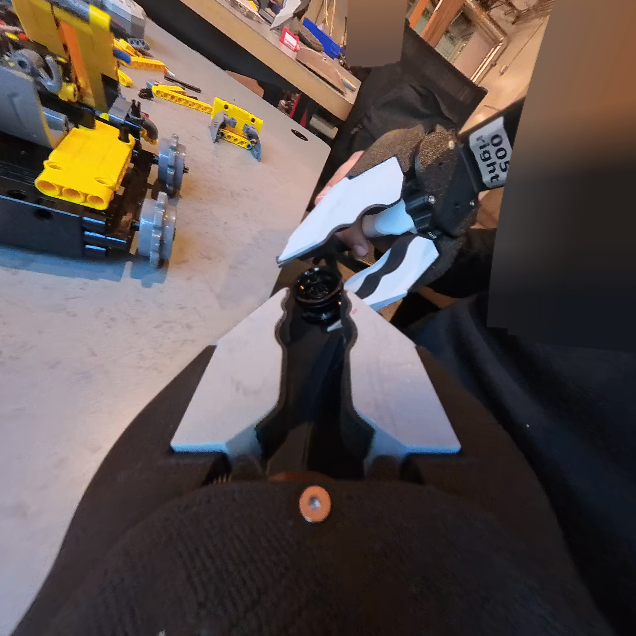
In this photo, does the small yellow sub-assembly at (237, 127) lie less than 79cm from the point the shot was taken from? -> yes
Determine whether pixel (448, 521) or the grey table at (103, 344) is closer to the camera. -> Pixel (448, 521) is nearer.
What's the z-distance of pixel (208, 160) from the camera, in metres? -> The camera is 0.270m from pixel (208, 160).
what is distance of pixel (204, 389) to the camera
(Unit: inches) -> It's about 3.0in away.
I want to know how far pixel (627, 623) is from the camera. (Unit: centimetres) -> Depth: 10.6cm.
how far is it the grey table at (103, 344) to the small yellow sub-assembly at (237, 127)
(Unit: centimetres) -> It comes to 32.2cm.
